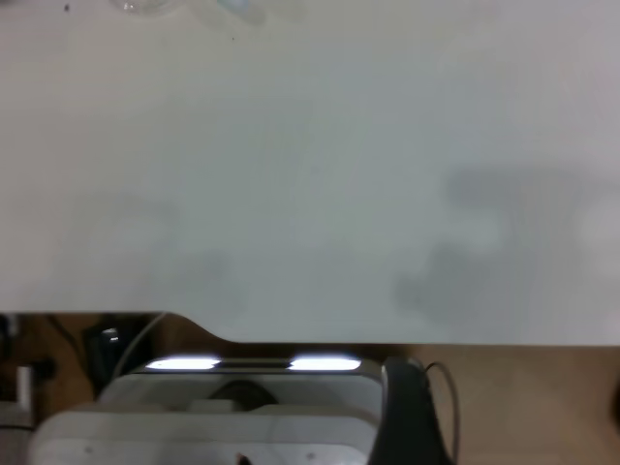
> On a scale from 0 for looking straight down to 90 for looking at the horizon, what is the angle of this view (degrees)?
10
